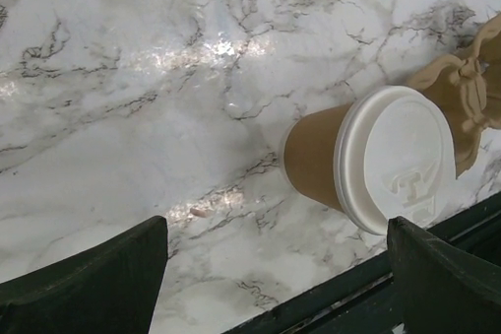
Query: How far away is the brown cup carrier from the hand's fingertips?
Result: Approximately 291 mm
